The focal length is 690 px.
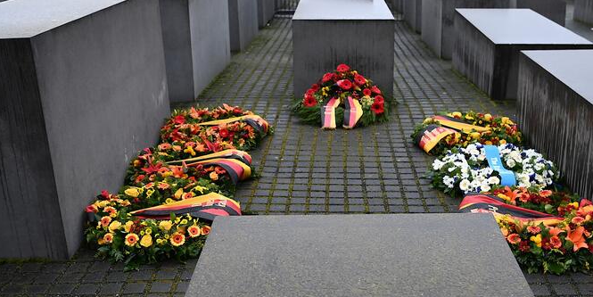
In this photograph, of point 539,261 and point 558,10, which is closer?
point 539,261

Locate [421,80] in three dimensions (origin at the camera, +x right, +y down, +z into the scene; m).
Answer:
(2.15, -1.16, 11.84)

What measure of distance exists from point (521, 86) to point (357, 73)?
96.1 inches

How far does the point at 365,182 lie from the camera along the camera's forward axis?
23.7 ft

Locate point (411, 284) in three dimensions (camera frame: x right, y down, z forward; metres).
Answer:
(0.50, 0.60, 2.98)

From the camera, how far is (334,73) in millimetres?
9952

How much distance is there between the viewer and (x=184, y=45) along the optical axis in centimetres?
1049

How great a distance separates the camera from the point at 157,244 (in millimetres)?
5587

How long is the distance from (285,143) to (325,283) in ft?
18.5

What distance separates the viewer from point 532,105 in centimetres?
801

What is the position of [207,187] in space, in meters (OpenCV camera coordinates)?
(-0.85, 0.38, 6.71)

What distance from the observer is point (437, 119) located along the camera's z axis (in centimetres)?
859

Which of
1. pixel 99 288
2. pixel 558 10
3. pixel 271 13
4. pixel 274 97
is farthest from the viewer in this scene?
pixel 271 13

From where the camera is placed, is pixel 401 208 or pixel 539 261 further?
pixel 401 208

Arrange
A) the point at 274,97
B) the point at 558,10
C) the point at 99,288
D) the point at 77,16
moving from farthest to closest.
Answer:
the point at 558,10 → the point at 274,97 → the point at 77,16 → the point at 99,288

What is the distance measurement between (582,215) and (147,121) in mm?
4873

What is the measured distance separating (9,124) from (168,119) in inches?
139

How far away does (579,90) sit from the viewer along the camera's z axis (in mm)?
6627

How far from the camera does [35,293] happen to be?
5200 millimetres

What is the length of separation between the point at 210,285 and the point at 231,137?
5.32 meters

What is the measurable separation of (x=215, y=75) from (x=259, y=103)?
1.93 metres

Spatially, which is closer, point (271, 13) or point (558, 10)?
point (558, 10)

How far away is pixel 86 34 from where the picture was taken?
20.8 ft
